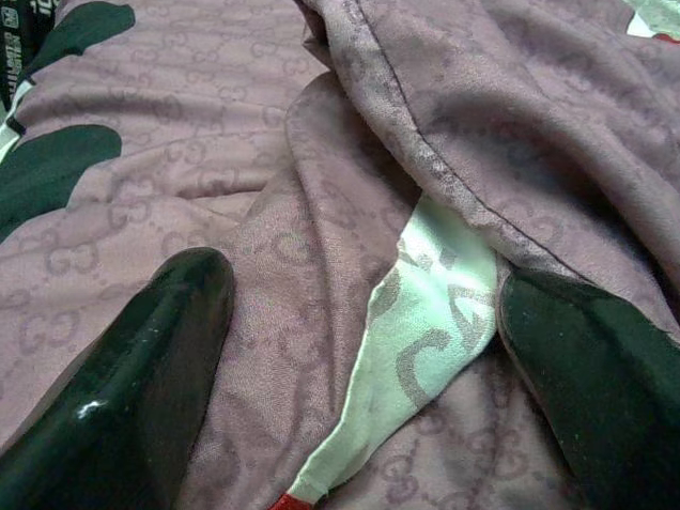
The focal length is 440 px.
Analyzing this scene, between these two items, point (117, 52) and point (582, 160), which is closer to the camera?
point (582, 160)

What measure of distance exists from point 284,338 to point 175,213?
2.86 inches

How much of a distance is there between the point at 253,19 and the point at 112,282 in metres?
0.210

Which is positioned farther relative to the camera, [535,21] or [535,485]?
[535,21]

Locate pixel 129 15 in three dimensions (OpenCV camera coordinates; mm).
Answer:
(-131, -150, 270)

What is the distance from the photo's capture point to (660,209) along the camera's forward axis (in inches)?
3.66

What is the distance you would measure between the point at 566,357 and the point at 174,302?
0.068m

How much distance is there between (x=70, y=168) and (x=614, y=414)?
19.1 cm

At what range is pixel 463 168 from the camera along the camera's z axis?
99mm

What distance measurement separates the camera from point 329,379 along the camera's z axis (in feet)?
0.288

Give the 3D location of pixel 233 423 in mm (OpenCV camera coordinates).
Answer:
(-21, 33, 84)

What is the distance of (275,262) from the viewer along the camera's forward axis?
106mm

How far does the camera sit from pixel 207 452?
0.081 meters

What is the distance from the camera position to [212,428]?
83 millimetres

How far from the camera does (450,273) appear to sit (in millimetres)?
104

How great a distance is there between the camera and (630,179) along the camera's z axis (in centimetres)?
9.2

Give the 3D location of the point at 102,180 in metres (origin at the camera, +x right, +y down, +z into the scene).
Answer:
(-0.089, -0.028, 0.161)

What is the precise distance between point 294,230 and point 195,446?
0.172 feet

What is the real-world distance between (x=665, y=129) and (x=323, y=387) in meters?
0.131

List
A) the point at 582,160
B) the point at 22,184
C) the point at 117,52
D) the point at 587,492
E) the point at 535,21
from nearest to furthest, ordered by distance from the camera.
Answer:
the point at 587,492
the point at 582,160
the point at 535,21
the point at 22,184
the point at 117,52

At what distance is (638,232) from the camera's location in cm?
9.8

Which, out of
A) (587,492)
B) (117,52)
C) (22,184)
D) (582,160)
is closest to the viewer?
(587,492)

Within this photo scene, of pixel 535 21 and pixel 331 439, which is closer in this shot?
pixel 331 439
